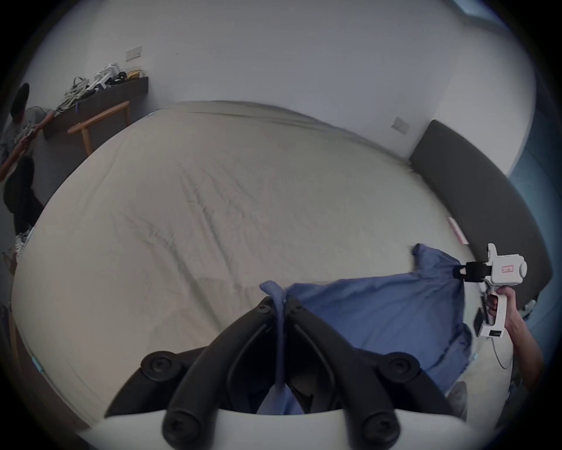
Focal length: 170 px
The range from the camera to the spot at [406, 271] is 319 millimeters.
The range from the camera to the spot at [359, 139] is 981 millimeters.
The range from the camera to the spot at [186, 243] is 241 millimeters.
The range from the camera to the spot at [213, 145] is 457 millimeters.
